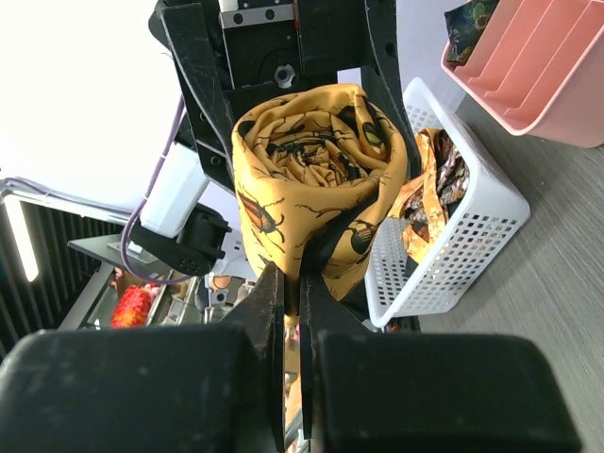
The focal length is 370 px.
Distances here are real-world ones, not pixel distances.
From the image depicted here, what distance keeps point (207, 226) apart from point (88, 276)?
3909mm

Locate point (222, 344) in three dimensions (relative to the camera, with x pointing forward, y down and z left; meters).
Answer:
(0.042, 0.013, 0.009)

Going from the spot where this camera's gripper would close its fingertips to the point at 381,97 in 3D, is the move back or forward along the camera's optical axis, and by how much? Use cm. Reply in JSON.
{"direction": "forward", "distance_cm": 7.0}

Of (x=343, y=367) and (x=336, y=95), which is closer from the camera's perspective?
(x=343, y=367)

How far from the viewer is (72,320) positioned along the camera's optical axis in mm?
3469

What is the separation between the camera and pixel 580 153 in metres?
0.369

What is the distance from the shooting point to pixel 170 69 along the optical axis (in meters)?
0.661

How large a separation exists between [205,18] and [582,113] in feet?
1.044

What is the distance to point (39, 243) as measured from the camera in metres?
2.986

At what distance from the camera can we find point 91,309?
3568 mm

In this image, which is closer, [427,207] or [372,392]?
[372,392]

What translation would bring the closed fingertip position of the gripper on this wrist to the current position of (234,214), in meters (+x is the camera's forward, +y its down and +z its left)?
(0.688, -0.044, 0.153)

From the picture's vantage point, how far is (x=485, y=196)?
36.9cm

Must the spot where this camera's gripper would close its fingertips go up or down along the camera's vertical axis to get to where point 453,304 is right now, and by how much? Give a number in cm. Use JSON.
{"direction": "down", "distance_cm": 8.9}

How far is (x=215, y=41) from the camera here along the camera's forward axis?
23.1 centimetres

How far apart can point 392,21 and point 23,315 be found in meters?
3.666

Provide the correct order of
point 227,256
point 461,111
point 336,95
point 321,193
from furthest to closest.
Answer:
point 461,111
point 227,256
point 336,95
point 321,193

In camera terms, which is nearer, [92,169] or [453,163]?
[453,163]

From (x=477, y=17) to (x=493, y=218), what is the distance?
28.8 centimetres

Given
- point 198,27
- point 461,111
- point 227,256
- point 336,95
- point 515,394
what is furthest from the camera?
point 461,111

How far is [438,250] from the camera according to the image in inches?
15.41

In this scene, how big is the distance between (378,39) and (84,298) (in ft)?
13.488

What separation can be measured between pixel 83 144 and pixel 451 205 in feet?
2.467

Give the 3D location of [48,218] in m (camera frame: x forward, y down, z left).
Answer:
(3.037, -0.063, 2.116)

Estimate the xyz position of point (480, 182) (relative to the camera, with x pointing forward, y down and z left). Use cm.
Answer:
(35.7, -4.2, -17.2)

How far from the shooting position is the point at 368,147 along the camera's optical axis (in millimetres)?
126

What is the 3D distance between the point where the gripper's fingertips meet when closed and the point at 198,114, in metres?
0.130
